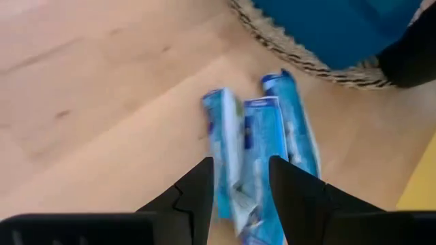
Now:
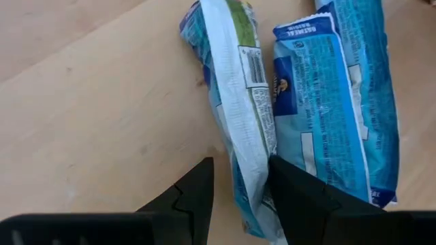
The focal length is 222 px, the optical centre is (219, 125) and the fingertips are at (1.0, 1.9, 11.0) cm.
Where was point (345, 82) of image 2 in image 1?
[281, 132]
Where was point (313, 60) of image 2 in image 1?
[264, 120]
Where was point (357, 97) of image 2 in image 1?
[291, 139]
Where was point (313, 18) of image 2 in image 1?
[265, 98]
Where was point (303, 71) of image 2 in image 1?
[259, 124]
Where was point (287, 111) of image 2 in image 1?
[248, 147]
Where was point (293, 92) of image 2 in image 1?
[253, 135]
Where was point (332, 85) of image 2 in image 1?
[274, 133]
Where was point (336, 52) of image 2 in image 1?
[278, 116]
